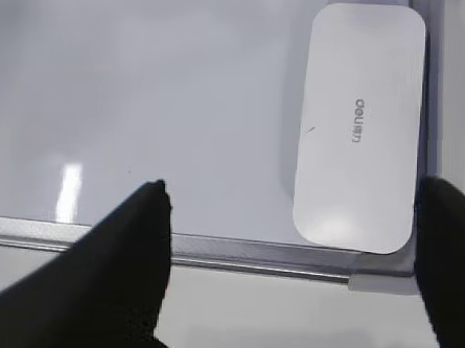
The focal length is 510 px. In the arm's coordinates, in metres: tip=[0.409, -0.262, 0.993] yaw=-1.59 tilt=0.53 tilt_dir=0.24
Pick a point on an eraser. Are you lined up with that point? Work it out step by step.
Eraser: pixel (361, 139)
Going straight down, the gripper lands at: (328, 177)
Error right in the picture ≈ 0.018 m
Error up in the picture ≈ 0.020 m
Picture right, in the arm's axes = (cos(yaw), sin(yaw)) = (cos(-1.59), sin(-1.59)) = (-0.019, -1.000)
Picture up, in the arm's axes = (-sin(yaw), cos(yaw)) = (1.000, -0.019)
Move = error right × picture right + error up × picture up = 0.018 × (-0.019, -1.000) + 0.020 × (1.000, -0.019) = (0.020, -0.018) m
Target = tip + move = (0.409, -0.262) + (0.020, -0.018) = (0.429, -0.280) m
Distance to move = √(0.020² + (-0.018)²) = 0.027 m
Lined up (within 0.02 m)? 0.027 ≥ 0.02, so no
